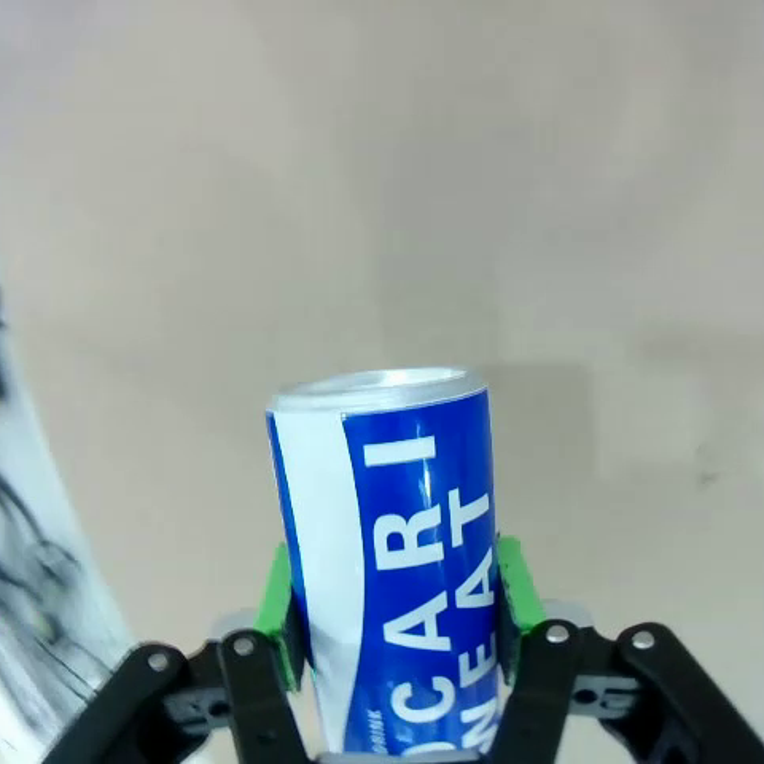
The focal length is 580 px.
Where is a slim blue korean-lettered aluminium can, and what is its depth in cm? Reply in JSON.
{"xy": [382, 452], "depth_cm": 10.1}
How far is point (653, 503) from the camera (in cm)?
22.6
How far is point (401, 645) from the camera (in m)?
0.106
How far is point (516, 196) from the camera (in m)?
0.225
